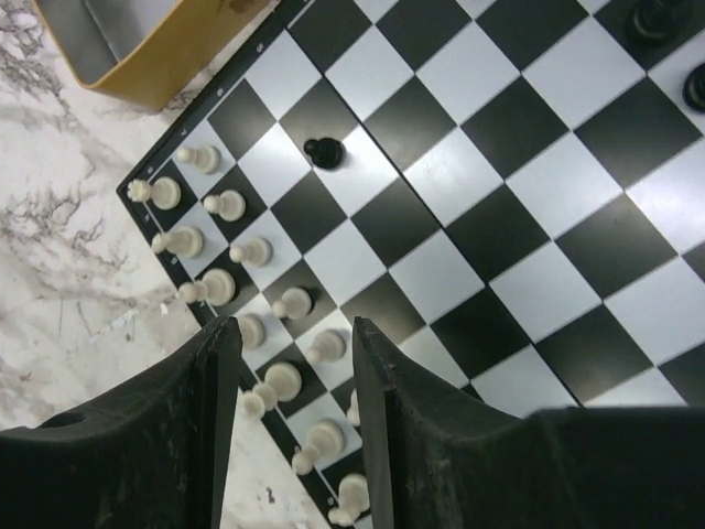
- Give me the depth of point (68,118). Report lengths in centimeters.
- 31.2 centimeters
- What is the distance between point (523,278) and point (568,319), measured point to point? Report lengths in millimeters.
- 24 millimeters
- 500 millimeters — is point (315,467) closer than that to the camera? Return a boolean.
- true
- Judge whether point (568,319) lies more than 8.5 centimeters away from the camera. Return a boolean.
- true
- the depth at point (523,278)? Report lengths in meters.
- 0.212 meters
